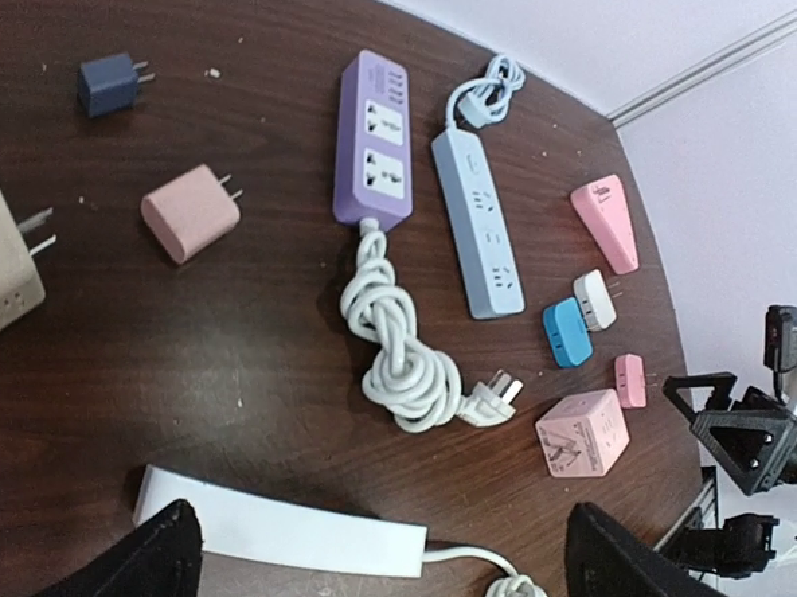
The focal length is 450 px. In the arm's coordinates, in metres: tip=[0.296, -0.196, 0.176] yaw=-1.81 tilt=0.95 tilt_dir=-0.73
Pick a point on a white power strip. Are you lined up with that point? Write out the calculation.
White power strip: pixel (484, 250)
Going straight down, the gripper lands at: (239, 493)
Gap right in the picture ≈ 0.188 m
Gap up in the picture ≈ 0.185 m
Picture right, in the arm's axes = (cos(yaw), sin(yaw)) = (cos(-1.81), sin(-1.81)) = (-0.237, -0.972)
Picture up, in the arm's axes = (-sin(yaw), cos(yaw)) = (0.972, -0.237)
Move = gap right × picture right + gap up × picture up = 0.188 × (-0.237, -0.972) + 0.185 × (0.972, -0.237) = (0.135, -0.227) m
Target = tip + move = (0.296, -0.196) + (0.135, -0.227) = (0.431, -0.423) m
Distance to move = √(0.135² + (-0.227)²) = 0.264 m
Lined up (within 0.02 m)? 0.264 ≥ 0.02, so no
